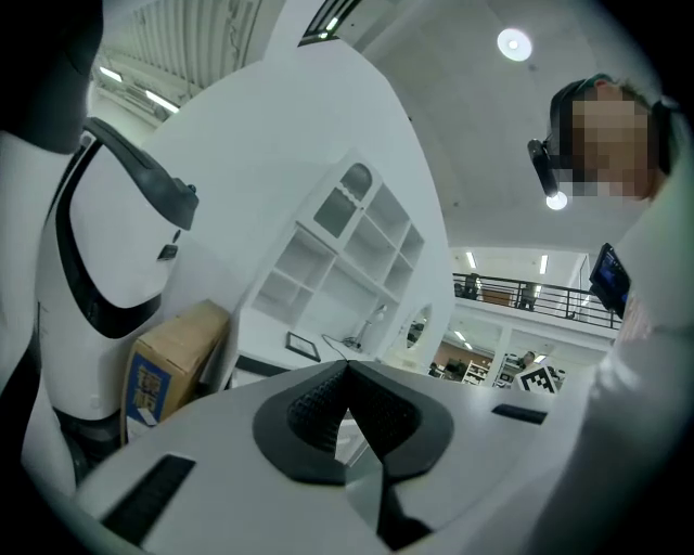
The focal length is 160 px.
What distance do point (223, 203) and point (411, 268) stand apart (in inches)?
55.89

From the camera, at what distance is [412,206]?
165.7 cm

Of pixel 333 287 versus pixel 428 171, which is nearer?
pixel 333 287

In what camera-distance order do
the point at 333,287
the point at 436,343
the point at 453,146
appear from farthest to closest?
the point at 453,146
the point at 436,343
the point at 333,287

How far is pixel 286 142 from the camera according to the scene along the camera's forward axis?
2.958 feet

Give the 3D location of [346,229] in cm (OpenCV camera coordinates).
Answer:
(0.2, -28.5, 92.2)

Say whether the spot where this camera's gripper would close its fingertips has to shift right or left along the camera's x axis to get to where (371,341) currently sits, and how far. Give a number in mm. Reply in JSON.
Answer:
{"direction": "right", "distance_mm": 196}

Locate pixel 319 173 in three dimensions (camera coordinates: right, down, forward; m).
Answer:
(-0.193, -0.758, 1.058)

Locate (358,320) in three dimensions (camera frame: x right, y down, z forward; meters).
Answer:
(0.105, 0.359, 1.368)

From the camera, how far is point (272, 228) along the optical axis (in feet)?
3.10

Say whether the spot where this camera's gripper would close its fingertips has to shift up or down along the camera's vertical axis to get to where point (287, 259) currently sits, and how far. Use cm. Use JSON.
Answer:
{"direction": "up", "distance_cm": 17.2}

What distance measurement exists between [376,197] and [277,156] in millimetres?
794

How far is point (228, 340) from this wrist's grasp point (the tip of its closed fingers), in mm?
693

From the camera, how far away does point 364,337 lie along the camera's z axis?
4.139 ft

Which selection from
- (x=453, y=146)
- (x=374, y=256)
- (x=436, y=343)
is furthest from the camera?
(x=453, y=146)

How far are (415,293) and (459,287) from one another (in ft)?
13.18

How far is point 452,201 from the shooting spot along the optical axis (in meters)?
4.66

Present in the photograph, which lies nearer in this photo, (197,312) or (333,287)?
(197,312)

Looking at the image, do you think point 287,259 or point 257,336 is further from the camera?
point 287,259

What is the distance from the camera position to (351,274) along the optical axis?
1.19m

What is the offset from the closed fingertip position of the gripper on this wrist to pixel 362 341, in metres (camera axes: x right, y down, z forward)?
(0.125, 0.456, 1.141)

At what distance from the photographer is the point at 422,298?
1.90 m

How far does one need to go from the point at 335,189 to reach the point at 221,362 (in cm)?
99.8

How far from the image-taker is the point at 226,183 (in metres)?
0.76

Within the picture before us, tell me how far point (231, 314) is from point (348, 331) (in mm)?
875

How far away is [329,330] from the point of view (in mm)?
1215

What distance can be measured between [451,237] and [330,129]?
6143 millimetres
